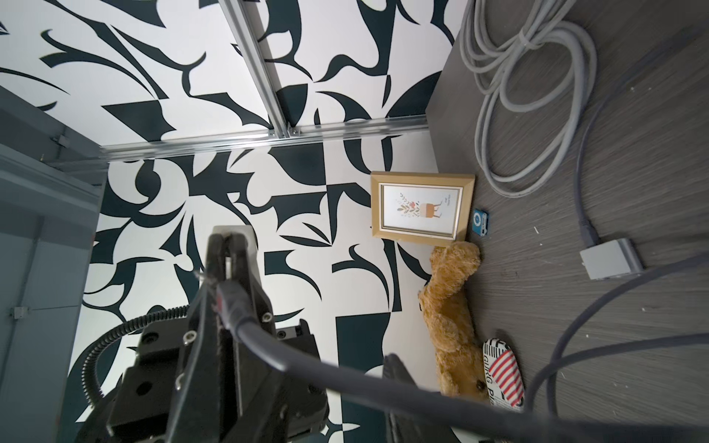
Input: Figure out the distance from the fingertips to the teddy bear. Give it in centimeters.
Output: 41.1
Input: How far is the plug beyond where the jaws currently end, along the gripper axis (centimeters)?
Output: 13.0
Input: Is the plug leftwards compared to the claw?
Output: Nope
